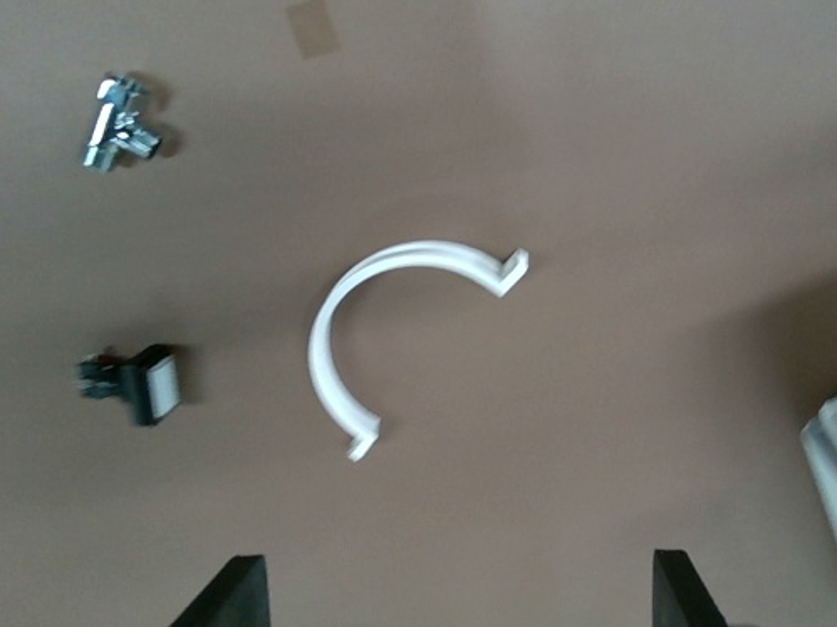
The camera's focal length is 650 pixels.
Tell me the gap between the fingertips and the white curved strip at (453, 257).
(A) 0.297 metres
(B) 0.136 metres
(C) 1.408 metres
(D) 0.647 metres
A

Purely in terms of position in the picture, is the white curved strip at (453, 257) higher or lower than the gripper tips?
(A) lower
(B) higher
B

